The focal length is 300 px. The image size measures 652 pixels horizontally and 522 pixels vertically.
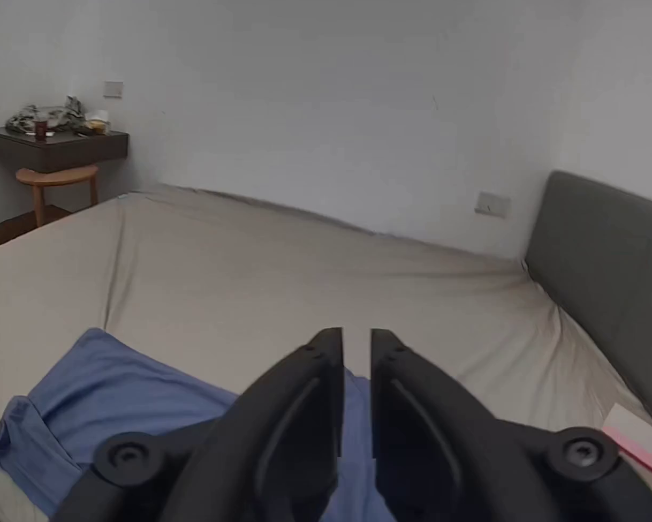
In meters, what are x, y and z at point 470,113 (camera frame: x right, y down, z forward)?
(0.658, -0.656, 1.162)

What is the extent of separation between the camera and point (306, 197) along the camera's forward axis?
1.449m

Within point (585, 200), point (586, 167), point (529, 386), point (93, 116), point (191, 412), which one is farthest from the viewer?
point (93, 116)

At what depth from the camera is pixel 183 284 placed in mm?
800

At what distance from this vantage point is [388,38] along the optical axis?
3.539 feet

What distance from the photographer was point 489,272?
47.46 inches

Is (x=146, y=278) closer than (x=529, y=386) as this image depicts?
No

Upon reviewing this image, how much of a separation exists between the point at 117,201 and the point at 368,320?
1.205 m

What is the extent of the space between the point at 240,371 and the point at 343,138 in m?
1.090

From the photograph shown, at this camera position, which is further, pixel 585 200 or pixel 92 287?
pixel 585 200

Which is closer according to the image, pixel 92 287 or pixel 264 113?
pixel 92 287

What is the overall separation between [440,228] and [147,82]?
177.3 centimetres

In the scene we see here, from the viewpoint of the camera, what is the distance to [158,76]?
129.3cm

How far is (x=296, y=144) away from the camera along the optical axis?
1.349 meters

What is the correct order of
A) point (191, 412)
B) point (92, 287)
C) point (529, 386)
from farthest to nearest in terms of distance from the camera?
point (92, 287) → point (529, 386) → point (191, 412)

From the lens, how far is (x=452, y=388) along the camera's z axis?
7.4 centimetres

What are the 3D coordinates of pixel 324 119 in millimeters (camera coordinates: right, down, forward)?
(-16, -640, 1281)

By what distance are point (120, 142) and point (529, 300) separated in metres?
2.181

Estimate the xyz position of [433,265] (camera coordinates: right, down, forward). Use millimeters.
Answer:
(437, 26, 1203)

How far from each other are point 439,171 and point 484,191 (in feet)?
0.830

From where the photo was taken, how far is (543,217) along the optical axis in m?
1.204

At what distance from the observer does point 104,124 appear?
1.291 m

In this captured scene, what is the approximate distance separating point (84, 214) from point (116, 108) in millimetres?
850
